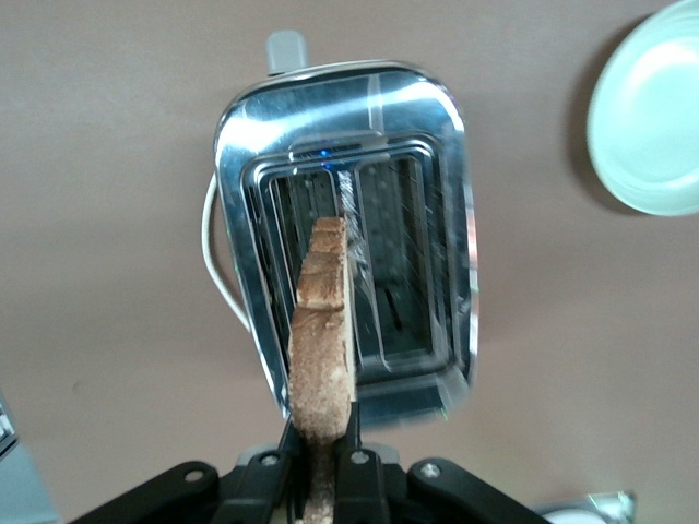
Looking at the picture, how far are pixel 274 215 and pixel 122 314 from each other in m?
0.31

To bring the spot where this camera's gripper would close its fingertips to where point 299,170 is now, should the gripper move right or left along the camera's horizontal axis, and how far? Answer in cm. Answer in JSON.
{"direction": "left", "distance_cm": 2.1}

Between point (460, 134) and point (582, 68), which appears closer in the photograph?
point (460, 134)

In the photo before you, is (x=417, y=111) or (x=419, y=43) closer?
(x=417, y=111)

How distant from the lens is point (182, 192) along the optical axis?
0.43 metres

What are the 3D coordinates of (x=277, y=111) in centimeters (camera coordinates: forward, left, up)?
(23.4, 4.2, 8.6)

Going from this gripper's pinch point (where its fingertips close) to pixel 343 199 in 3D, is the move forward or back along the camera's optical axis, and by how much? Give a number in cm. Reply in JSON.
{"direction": "forward", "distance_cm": 8.9}

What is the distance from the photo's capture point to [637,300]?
1.610ft

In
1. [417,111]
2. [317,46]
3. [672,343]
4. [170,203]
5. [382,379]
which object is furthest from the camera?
[672,343]

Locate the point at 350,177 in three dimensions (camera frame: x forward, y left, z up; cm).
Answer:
(25.0, 0.2, 5.3)

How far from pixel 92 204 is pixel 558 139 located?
47.8 cm

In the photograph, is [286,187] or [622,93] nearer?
[286,187]

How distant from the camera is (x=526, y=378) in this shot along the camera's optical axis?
51.7cm

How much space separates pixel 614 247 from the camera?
0.47m

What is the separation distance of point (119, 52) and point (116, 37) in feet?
0.04

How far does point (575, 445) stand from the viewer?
55.3 cm

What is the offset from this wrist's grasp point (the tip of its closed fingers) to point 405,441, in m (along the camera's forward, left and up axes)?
(0.374, -0.078, -0.161)

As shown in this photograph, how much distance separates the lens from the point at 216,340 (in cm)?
48.0

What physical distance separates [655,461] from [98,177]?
76.5cm

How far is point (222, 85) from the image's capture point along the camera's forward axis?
0.40m

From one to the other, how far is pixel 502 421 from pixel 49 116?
604 millimetres

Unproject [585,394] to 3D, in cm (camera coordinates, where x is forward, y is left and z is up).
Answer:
(52.9, -29.3, -16.1)

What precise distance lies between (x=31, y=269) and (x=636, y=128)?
63.9 centimetres

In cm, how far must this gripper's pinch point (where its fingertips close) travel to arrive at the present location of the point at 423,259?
14.0

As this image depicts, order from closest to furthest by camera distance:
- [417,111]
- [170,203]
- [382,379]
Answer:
[417,111]
[382,379]
[170,203]

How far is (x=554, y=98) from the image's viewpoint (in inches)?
16.36

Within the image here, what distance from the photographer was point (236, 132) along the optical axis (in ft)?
0.77
